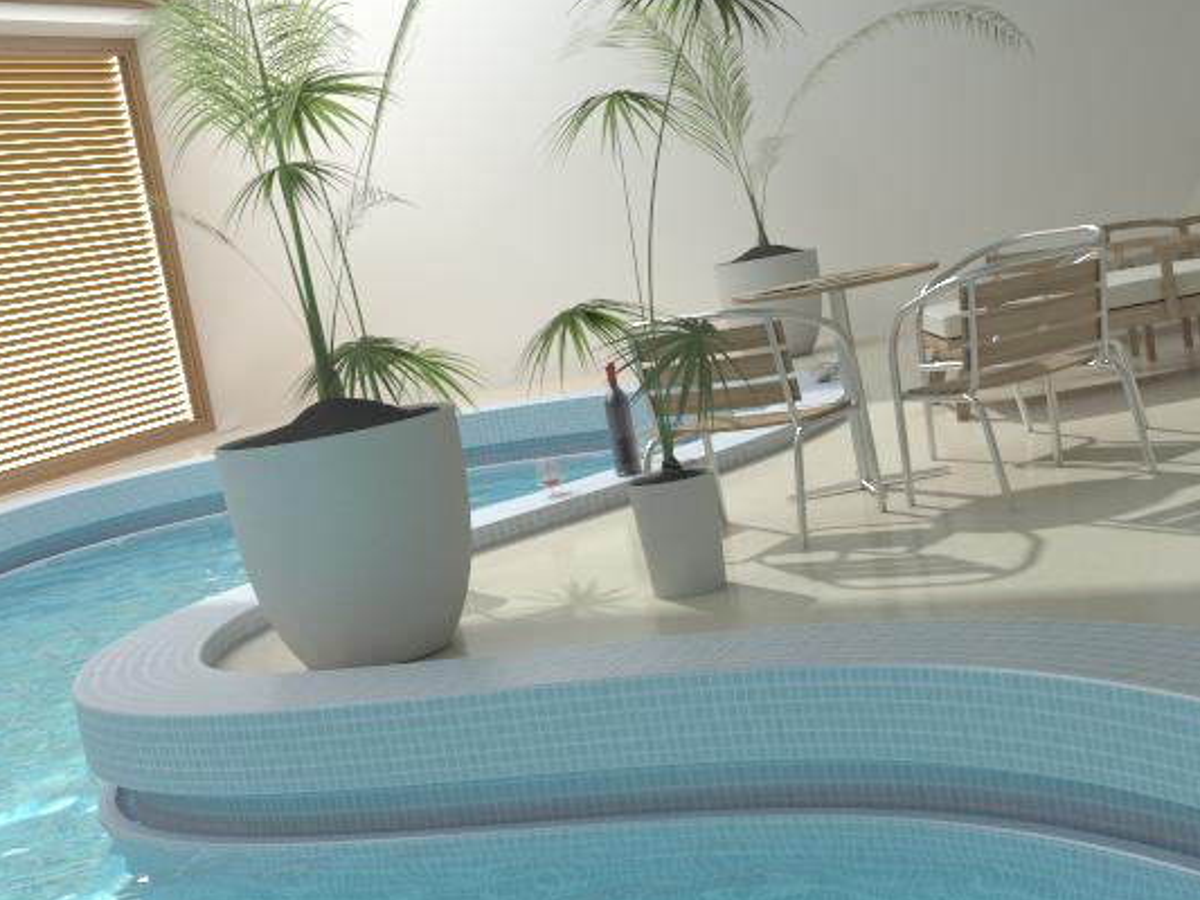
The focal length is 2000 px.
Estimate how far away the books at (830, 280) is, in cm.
664.6
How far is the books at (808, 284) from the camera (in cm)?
668.6
